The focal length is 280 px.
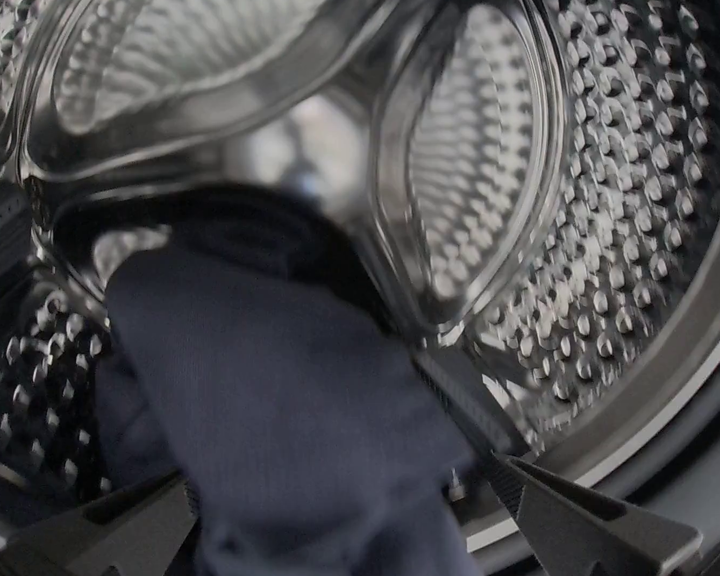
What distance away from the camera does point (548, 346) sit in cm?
24.4

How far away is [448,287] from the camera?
1.018 ft

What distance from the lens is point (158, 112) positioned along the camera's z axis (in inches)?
5.74

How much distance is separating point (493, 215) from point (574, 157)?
10.6 centimetres

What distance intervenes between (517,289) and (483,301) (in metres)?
0.04

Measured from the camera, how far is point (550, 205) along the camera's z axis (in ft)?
0.87

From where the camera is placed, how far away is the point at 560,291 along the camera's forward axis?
9.76 inches

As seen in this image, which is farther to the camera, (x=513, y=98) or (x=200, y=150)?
(x=513, y=98)

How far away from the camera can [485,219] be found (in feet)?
0.95

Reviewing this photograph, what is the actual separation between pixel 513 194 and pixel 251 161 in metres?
0.26

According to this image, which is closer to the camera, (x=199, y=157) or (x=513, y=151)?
(x=199, y=157)

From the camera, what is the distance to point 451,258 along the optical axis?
0.984ft

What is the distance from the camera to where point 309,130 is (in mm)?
166

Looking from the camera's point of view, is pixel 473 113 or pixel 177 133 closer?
pixel 177 133

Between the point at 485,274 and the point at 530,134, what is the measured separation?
159 millimetres

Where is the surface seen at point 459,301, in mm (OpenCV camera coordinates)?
(116, 15, 318)

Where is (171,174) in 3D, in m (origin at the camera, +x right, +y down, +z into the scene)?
(-0.130, -0.083, 0.167)

